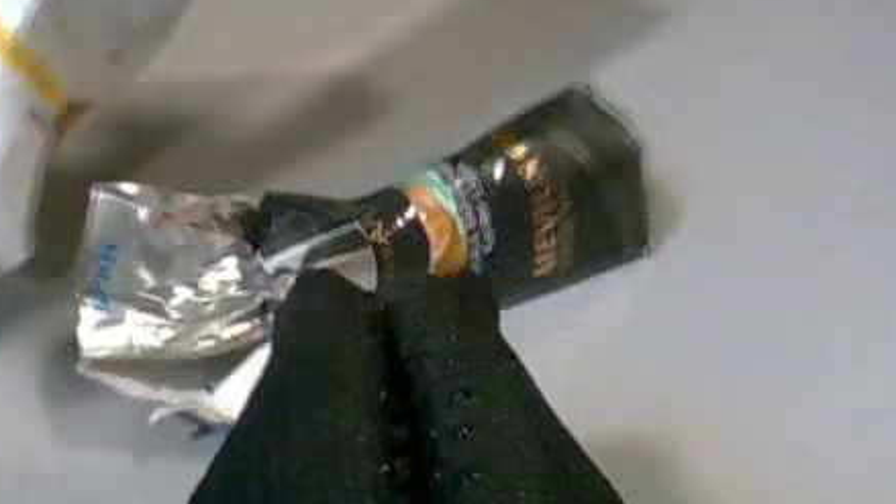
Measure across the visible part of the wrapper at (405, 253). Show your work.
Actual size ≈ 12.3 cm
Opposite edges: (79, 321), (645, 204)
Apparent size = sqrt((645 - 79)^2 + (321 - 204)^2) = 578 px
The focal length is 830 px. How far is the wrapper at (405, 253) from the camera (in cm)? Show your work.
Distance from the camera = focal length * actual size / apparent size = 830 * 12.3 / 578 = 17.7 cm
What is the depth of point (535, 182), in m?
0.176
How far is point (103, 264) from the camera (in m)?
0.163
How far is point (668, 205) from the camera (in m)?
0.213
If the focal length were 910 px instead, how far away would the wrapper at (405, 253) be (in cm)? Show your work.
Distance from the camera = focal length * actual size / apparent size = 910 * 12.3 / 578 = 19.4 cm
